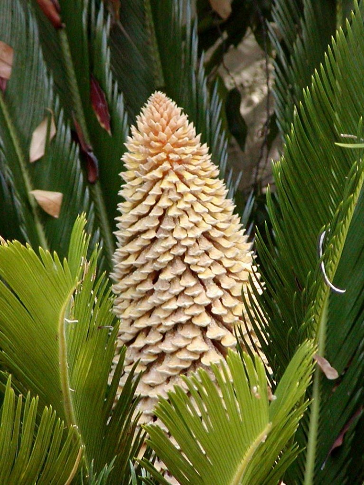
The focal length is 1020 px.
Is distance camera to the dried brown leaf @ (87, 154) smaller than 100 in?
Yes
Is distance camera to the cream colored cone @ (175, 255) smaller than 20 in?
No
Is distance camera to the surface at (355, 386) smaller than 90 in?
Yes
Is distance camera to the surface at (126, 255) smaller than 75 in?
Yes
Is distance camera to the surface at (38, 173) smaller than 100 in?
Yes
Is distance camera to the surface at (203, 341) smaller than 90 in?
Yes
